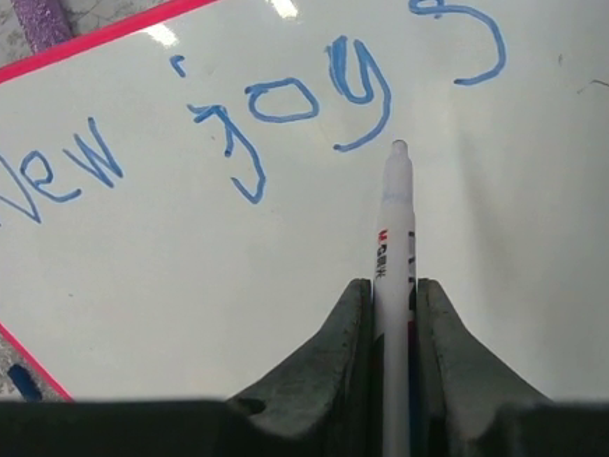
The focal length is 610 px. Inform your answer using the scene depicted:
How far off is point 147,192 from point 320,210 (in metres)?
0.09

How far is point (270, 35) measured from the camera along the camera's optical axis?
0.24m

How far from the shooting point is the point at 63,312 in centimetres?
37.8

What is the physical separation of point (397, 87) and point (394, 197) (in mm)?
101

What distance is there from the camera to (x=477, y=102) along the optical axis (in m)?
0.23

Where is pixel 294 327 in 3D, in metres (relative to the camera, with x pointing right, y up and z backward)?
(-0.005, -0.055, -0.339)

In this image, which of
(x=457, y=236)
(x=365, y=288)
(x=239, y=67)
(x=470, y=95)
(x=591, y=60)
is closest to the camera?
(x=365, y=288)

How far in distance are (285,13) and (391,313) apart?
155 millimetres

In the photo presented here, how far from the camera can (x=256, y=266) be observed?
31.9cm

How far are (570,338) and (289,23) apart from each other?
0.677 feet

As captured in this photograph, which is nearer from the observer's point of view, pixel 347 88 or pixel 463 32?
pixel 463 32

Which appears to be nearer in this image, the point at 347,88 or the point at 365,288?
the point at 365,288

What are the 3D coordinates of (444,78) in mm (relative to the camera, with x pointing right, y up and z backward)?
(56, 59, -233)

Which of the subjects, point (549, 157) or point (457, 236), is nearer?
point (549, 157)

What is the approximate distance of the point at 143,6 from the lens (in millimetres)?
611

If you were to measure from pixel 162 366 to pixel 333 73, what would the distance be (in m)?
0.23

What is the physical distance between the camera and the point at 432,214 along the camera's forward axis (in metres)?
0.27

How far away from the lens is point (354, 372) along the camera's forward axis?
0.287 ft

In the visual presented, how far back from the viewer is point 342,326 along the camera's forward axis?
4.15 inches

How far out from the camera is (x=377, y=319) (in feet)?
0.38

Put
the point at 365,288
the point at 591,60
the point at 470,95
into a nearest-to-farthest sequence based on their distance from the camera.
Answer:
1. the point at 365,288
2. the point at 591,60
3. the point at 470,95

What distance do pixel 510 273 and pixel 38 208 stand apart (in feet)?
0.79

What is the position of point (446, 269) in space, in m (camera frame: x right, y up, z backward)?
(0.070, -0.020, -0.291)
